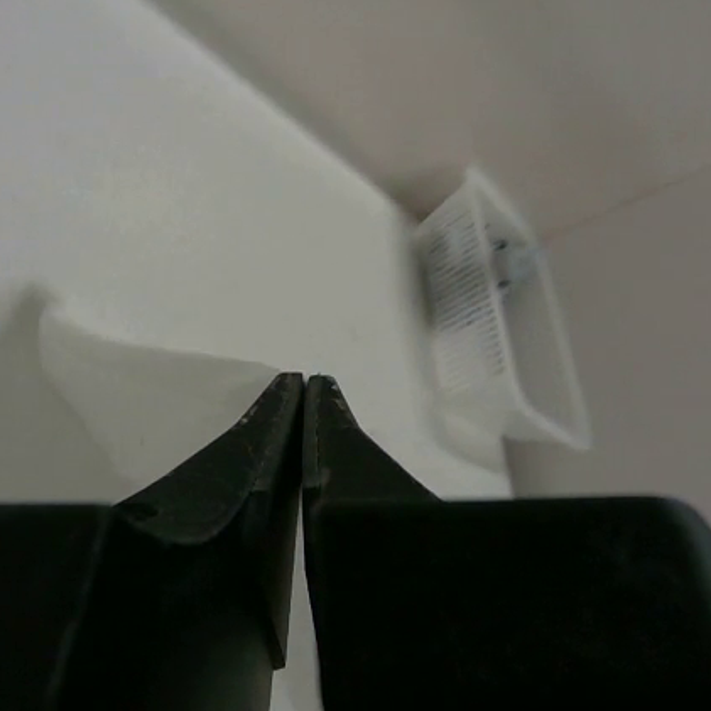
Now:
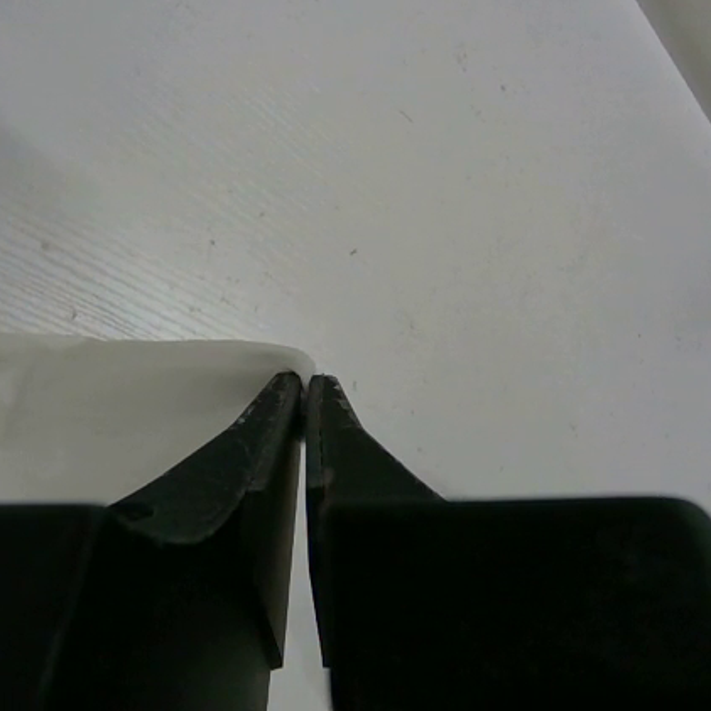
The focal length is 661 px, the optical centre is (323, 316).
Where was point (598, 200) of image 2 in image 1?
[238, 236]
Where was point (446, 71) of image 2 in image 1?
[49, 158]
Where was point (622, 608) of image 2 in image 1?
on the gripper
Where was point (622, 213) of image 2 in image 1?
[266, 242]
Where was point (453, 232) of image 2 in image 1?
[88, 285]
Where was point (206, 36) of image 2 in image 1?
out of view
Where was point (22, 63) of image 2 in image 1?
out of view
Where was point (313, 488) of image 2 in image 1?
on the gripper
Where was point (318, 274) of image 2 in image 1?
out of view
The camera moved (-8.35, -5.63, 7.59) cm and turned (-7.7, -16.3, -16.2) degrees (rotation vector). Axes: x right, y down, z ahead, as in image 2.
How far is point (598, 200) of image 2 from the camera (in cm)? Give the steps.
Same point in image 1: (238, 236)
Lens distortion: small
Corrected for the turn = (238, 236) rotated by (7.7, 16.3, 16.2) degrees = (465, 149)
Parallax in x = 465 − 598 = -133 px
Pixels from centre = 465 − 323 = 142 px
Depth = (focal length × move right − pixels from centre × move ahead) ÷ parallax = (661 × (-8.35) − 142 × 7.59) ÷ (-133) = (-5519.35 − 1077.78) ÷ (-133) = -6597.13 ÷ (-133) = 49.6 cm
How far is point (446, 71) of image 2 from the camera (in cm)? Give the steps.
Same point in image 1: (49, 158)
Lens distortion: small
Corrected for the turn = (49, 158) rotated by (7.7, 16.3, 16.2) degrees = (306, 30)
Parallax in x = 306 − 446 = -140 px
Pixels from centre = 306 − 323 = -17 px
Depth = (focal length × move right − pixels from centre × move ahead) ÷ parallax = (661 × (-8.35) − (-17) × 7.59) ÷ (-140) = (-5519.35 − (-129.03)) ÷ (-140) = -5390.32 ÷ (-140) = 38.5 cm
